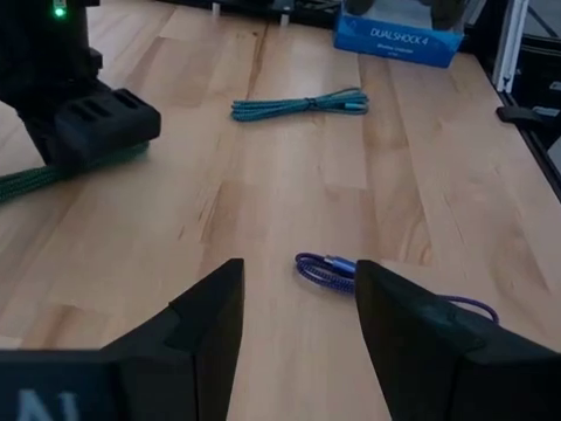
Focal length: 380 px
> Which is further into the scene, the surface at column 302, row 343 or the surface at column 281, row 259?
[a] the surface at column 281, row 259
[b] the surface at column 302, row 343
a
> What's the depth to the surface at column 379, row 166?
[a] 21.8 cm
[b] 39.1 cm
b
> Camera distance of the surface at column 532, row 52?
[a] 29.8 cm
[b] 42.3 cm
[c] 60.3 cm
c
